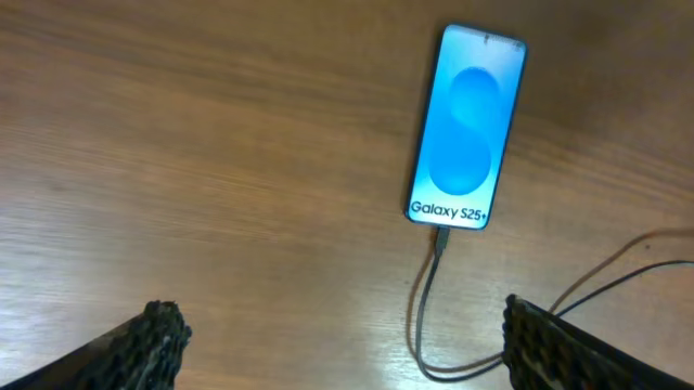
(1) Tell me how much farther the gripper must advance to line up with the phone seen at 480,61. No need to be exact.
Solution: Roughly 22cm.
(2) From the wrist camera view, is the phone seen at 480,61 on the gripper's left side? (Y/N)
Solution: N
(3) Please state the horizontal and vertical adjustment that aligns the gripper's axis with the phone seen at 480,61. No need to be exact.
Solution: Right: 11cm, up: 5cm.
